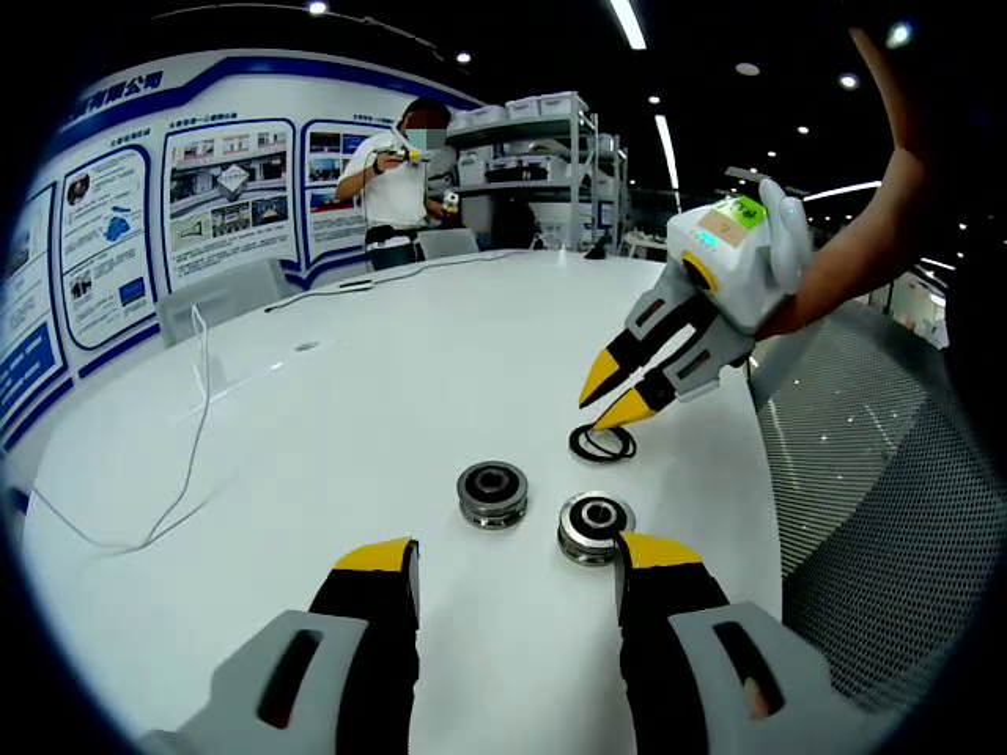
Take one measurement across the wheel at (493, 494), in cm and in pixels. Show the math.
Actual span ≈ 3.8 cm
Opposite edges: (458, 494), (526, 494)
Span in the image = 526 - 458 = 68 px
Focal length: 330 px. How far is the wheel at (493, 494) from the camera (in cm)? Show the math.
Depth = focal length · actual span / span in the image = 330 · 3.8 / 68 = 18.4 cm
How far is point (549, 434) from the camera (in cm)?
26.1
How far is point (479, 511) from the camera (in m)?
0.174
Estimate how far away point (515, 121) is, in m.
1.962
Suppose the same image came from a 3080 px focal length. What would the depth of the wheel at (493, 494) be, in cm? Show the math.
Depth = focal length · actual span / span in the image = 3080 · 3.8 / 68 = 172.1 cm
